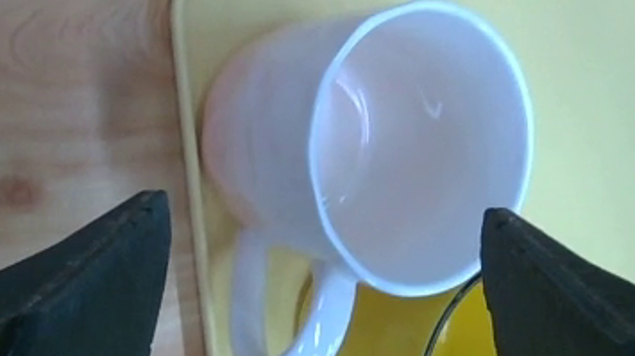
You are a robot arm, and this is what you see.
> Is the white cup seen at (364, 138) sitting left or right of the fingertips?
right
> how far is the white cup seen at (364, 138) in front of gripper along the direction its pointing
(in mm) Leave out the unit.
103
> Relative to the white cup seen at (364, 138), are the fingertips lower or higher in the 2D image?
lower
